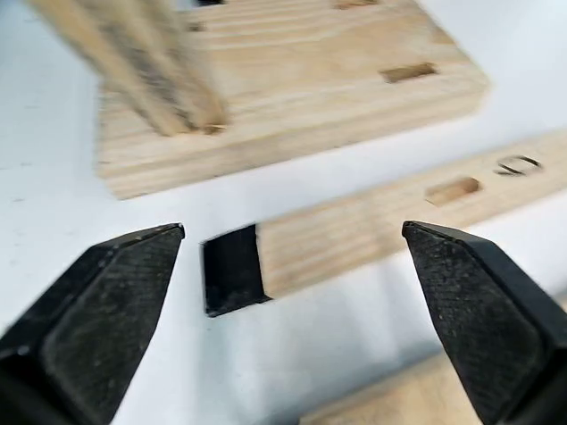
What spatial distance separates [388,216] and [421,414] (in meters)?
0.091

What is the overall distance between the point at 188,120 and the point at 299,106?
66 millimetres

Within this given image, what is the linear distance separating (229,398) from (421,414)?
0.255 feet

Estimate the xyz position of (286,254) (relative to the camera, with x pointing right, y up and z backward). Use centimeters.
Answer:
(0.1, -2.2, -14.1)

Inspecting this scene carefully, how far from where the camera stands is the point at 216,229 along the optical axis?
0.493ft

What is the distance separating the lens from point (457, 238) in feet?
0.228

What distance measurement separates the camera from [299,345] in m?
0.125

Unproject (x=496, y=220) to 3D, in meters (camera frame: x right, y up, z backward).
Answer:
(0.122, -0.004, -0.152)

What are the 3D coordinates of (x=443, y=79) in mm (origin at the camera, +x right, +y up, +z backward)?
(108, 90, -184)

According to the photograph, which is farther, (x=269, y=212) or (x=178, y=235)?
(x=269, y=212)

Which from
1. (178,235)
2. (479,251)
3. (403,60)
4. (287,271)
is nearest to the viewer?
(479,251)

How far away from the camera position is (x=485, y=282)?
0.059m

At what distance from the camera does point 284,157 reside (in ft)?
0.563

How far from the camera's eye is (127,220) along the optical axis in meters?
0.154

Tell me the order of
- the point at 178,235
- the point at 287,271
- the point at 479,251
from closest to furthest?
the point at 479,251
the point at 178,235
the point at 287,271

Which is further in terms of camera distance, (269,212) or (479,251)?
(269,212)

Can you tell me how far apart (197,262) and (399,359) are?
10.9cm

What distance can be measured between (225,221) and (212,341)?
61 millimetres

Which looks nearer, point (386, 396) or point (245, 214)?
point (386, 396)

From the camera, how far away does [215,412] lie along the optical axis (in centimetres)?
11.3

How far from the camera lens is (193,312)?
131mm

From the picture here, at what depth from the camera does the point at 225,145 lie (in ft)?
0.521
